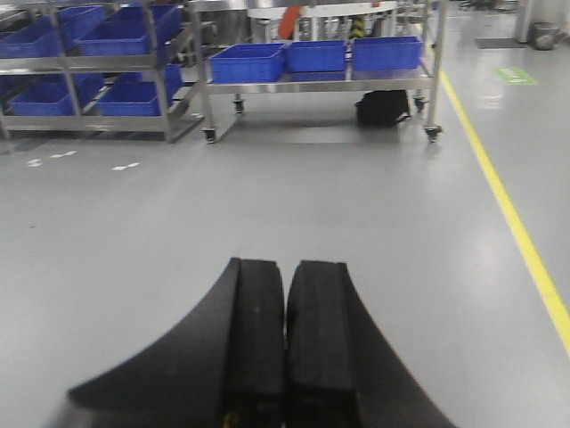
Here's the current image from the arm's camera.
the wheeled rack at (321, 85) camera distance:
2.74 m
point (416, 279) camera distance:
1.54 m
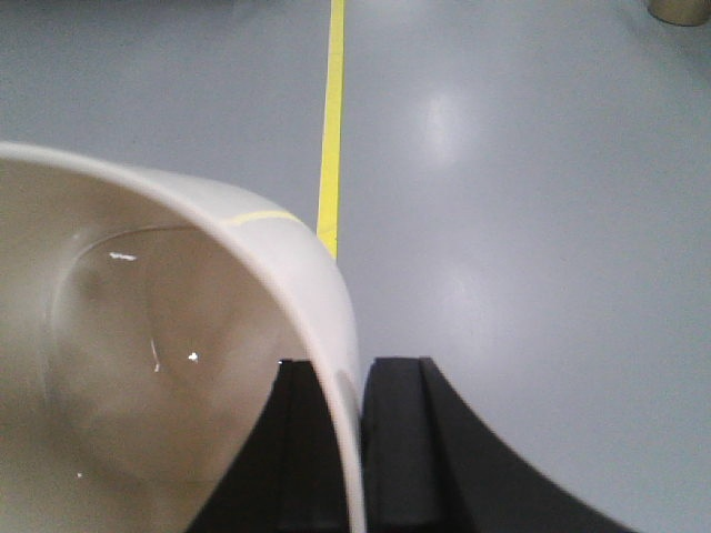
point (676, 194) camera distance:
1.52 m
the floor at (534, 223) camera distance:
1.47 m
